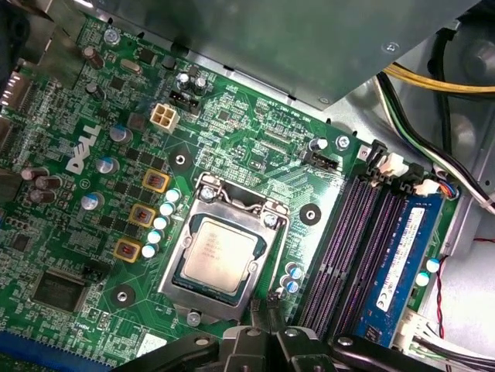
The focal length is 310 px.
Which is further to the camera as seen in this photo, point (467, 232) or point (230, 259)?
point (467, 232)

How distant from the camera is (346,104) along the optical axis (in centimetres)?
18.0

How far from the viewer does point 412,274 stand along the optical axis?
0.462 feet

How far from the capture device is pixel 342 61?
0.402 feet

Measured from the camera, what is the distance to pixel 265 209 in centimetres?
16.2

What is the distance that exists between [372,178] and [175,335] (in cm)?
13.1

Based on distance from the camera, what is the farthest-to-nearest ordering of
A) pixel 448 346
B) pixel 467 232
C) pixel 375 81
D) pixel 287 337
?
pixel 467 232
pixel 375 81
pixel 448 346
pixel 287 337

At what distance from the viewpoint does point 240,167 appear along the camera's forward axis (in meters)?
0.163

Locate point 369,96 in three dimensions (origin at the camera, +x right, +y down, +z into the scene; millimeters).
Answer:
(72, -55, 180)

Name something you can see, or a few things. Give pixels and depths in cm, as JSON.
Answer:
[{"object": "cpu", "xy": [218, 249], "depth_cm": 15.5}, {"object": "board", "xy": [255, 116], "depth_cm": 16.5}]

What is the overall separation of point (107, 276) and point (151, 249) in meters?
0.028

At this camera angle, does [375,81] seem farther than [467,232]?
No

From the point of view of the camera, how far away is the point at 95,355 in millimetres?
152

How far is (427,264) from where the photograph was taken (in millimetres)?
166

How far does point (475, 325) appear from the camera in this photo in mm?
194

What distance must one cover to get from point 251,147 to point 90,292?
0.362 ft

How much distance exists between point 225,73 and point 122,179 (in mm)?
80

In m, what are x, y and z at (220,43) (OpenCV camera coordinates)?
(-0.014, -0.072, 0.149)
